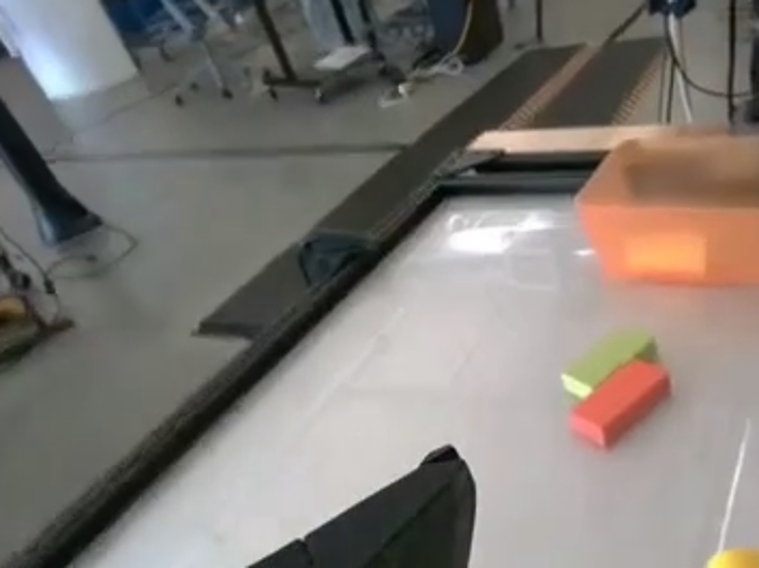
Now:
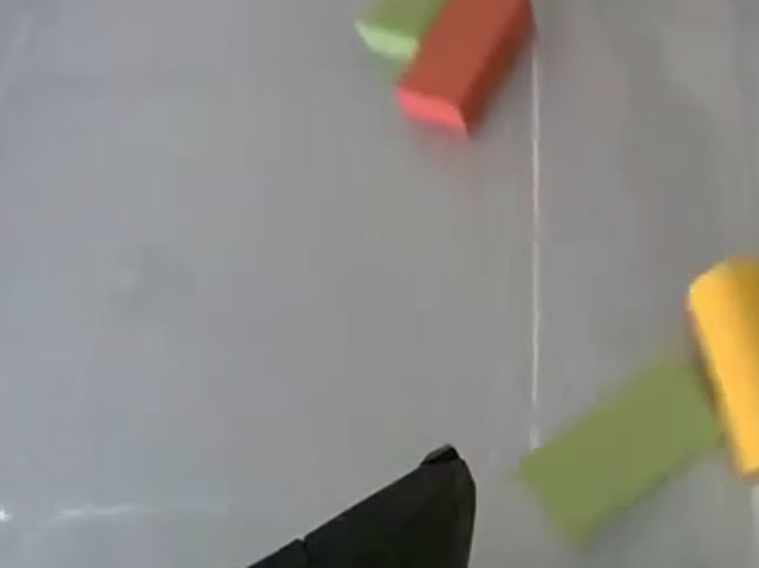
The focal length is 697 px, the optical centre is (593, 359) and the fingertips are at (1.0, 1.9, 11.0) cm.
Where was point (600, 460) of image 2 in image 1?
out of view
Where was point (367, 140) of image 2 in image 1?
[543, 439]
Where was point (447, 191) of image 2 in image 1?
[580, 478]
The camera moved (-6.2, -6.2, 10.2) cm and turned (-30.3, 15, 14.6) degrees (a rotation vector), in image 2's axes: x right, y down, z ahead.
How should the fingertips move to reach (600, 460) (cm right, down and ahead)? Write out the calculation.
In image 1: out of view, so can't triangulate
Estimated depth ≈ 21.7 cm
Right of the camera = (x − centre x) × depth / focal length = (600 − 593) × 21.7 / 697 = 0.2 cm
Down from the camera = (y − centre y) × depth / focal length = (460 − 359) × 21.7 / 697 = 3.1 cm
Offset = (right, down, depth) − fingertips = (0.2, 3.1, 21.7) − (1.0, 1.9, 11.0) = (-0.8, 1.2, 10.7) cm
Between the fingers? no
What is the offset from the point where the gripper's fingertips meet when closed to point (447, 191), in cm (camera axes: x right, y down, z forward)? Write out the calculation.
In image 1: (580, 478)
Lens distortion: small
Corrected for the turn = (580, 478) rotated by (30.3, -15, -14.6) degrees = (367, 121)
Shift in x = 367 − 447 = -80 px
Pixels from centre = 367 − 593 = -226 px
Depth = (focal length × move right − pixels from centre × move ahead) / shift = (697 × (-6.2) − (-226) × 10.2) / (-80) = (-4321.4 − (-2305.2)) / (-80) = -2016.2 / (-80) = 25.2 cm
Right of the camera = (x − centre x) × depth / focal length = (447 − 593) × 25.2 / 697 = -5.3 cm
Down from the camera = (y − centre y) × depth / focal length = (191 − 359) × 25.2 / 697 = -6.1 cm
Offset = (right, down, depth) − fingertips = (-5.3, -6.1, 25.2) − (1.0, 1.9, 11.0) = (-6.3, -8.0, 14.2) cm
Between the fingers? no
